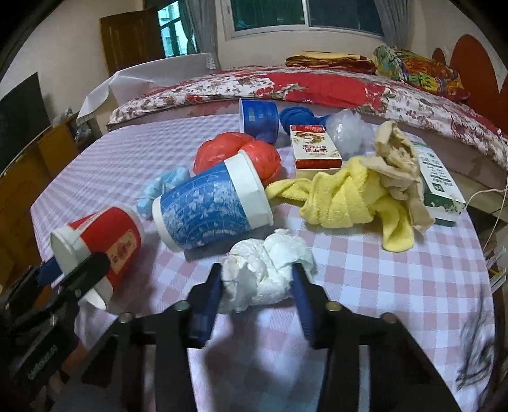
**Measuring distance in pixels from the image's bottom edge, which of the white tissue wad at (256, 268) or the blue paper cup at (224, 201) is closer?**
The white tissue wad

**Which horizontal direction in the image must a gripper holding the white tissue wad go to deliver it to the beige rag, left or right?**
Right

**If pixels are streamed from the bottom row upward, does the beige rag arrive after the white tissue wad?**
Yes

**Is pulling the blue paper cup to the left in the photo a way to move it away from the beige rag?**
Yes

